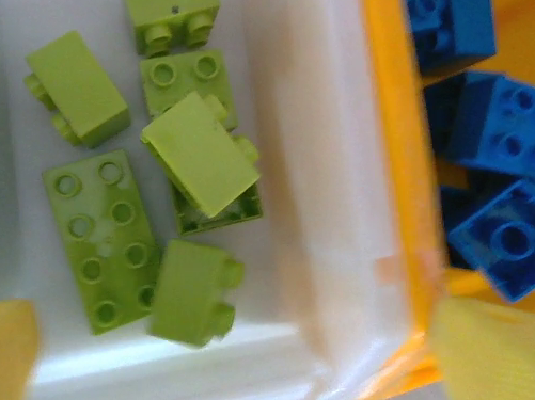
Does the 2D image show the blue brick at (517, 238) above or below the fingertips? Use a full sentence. The blue brick at (517, 238) appears above the fingertips in the 2D image.
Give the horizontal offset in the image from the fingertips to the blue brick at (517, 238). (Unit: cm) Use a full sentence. For the fingers to line up with the blue brick at (517, 238), the hand should shift 10.3cm right.
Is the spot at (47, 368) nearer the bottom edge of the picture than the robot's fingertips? Yes.
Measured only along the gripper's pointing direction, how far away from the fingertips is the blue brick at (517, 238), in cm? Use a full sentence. In the gripper's forward direction, the gap from the tips to the blue brick at (517, 238) measures 5.4cm.
